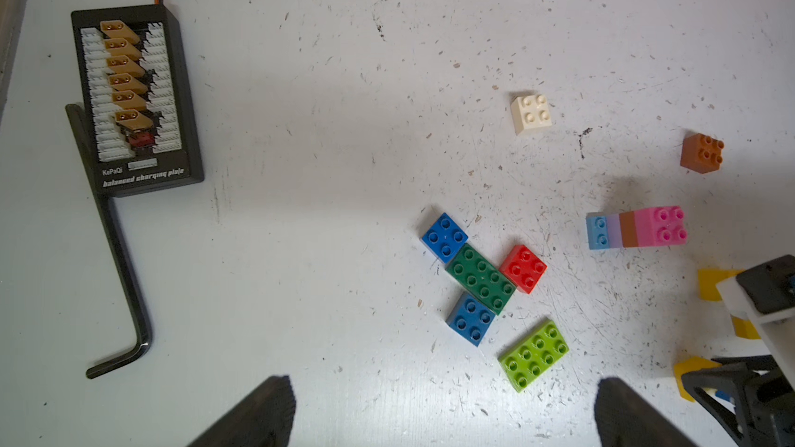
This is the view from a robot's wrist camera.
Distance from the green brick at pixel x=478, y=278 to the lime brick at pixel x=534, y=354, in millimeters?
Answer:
84
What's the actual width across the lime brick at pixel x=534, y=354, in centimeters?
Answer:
3.6
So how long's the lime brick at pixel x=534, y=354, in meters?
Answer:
0.063
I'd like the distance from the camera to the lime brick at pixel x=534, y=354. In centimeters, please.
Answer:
29.2
